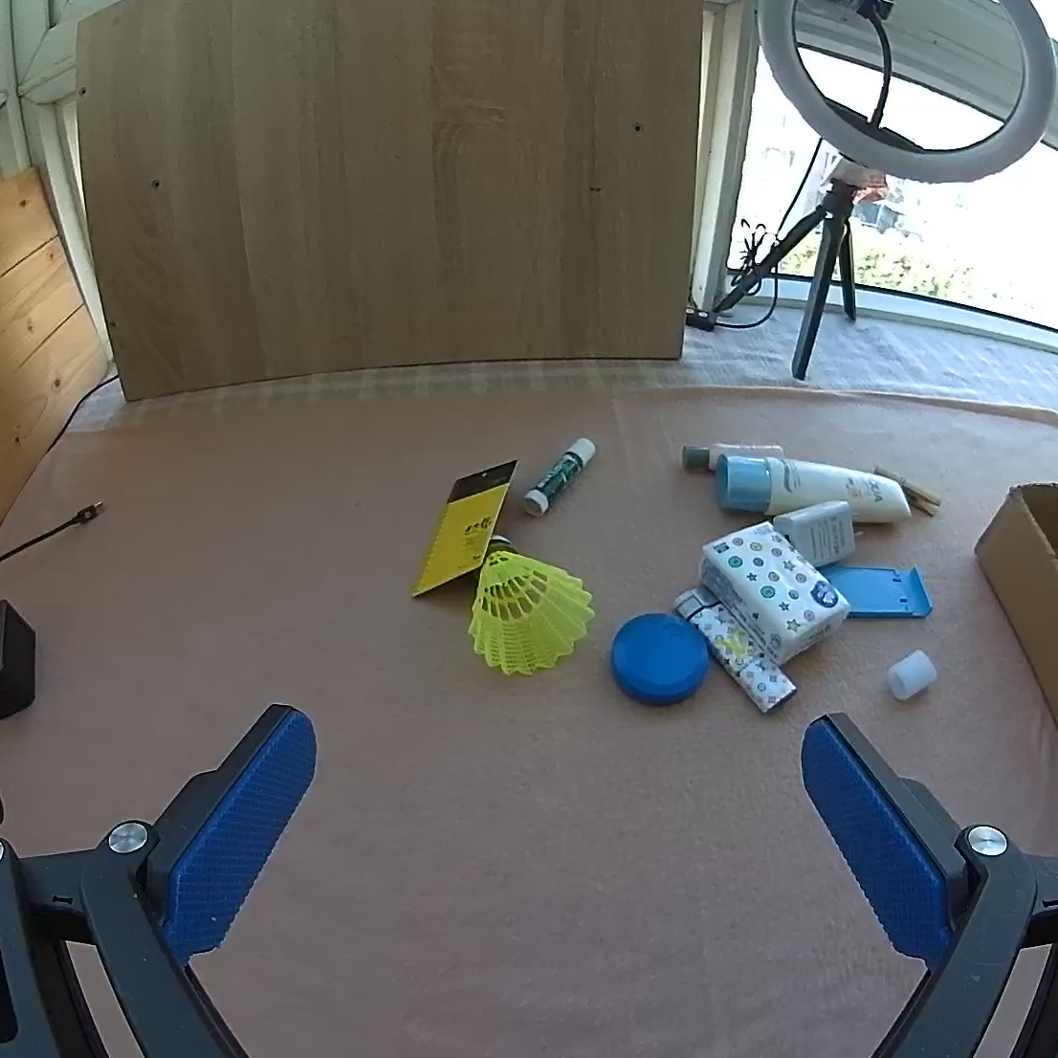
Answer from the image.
Seen from the camera, of the yellow shuttlecock near [533, 612] and the wooden board near [394, 142] the further one is the wooden board.
The real-world width of the yellow shuttlecock near [533, 612] is close to 2.2 inches.
The small bottle near [538, 500] is at a depth of 14.4 inches.
The Euclidean distance from the yellow shuttlecock near [533, 612] to the small bottle near [538, 500] measures 3.6 inches.
